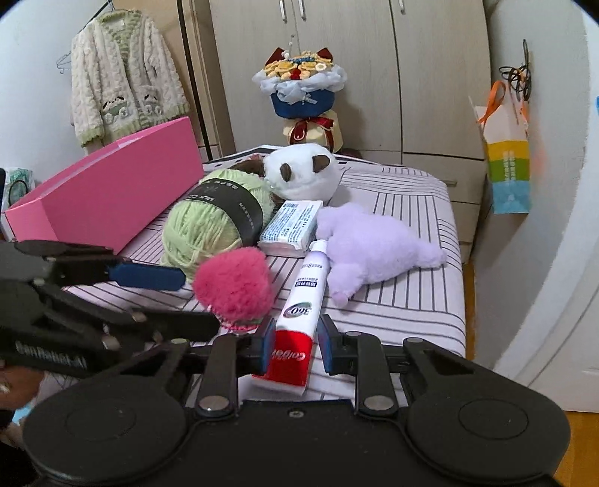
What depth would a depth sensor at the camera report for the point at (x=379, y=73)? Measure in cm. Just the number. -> 78.8
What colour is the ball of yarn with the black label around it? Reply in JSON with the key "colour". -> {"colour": "light green"}
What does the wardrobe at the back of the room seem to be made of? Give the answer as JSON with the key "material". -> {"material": "wood"}
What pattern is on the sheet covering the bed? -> The sheet has dark stripes on a pale background.
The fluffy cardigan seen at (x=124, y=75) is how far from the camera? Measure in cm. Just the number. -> 83.0
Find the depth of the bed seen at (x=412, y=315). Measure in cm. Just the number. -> 18.0
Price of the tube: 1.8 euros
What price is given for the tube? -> The tube's price is given as 1.8 euros.
